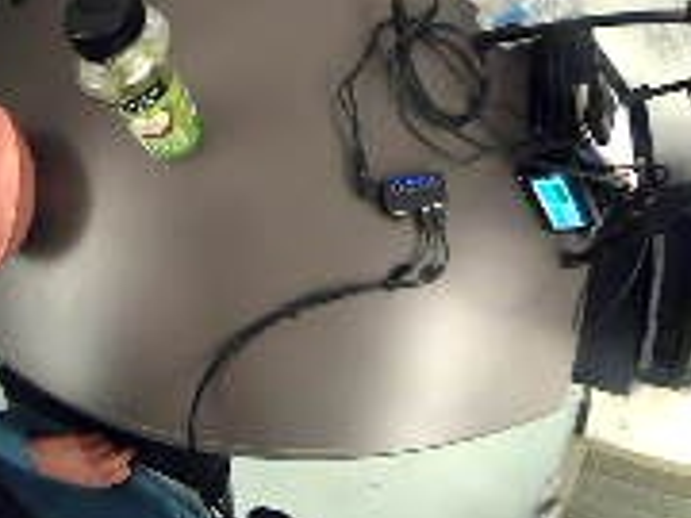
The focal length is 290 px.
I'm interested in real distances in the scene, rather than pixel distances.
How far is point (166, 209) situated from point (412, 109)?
12.09 inches

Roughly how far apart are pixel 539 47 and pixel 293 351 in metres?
0.63

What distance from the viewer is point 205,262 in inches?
10.72

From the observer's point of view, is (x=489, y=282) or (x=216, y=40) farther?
(x=489, y=282)

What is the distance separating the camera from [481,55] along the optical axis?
1.146 feet

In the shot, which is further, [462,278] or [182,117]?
[462,278]

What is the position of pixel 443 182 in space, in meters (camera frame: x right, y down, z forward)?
(0.115, -0.089, 0.320)

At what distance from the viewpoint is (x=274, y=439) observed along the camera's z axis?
0.983 ft

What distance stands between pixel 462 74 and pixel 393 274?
12.43 inches

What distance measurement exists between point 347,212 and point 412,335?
0.539 ft

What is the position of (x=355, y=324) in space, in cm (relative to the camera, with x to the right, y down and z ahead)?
(0.9, 7.2, 32.3)

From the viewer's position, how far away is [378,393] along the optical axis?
0.33 m

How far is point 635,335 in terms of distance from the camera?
0.51 m

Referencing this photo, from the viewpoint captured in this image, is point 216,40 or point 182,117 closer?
point 182,117

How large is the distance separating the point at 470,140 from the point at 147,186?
1.296 feet

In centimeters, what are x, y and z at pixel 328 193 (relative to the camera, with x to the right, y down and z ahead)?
(-2.0, -6.9, 30.8)

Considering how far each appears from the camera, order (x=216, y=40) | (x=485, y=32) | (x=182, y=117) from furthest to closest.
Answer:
1. (x=485, y=32)
2. (x=216, y=40)
3. (x=182, y=117)

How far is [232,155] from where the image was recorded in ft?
0.90

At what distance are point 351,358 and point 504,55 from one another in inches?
21.01

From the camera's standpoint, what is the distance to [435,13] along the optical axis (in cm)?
29.8

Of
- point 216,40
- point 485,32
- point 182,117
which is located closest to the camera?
point 182,117

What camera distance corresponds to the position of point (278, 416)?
30.1cm

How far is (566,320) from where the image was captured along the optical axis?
439 millimetres
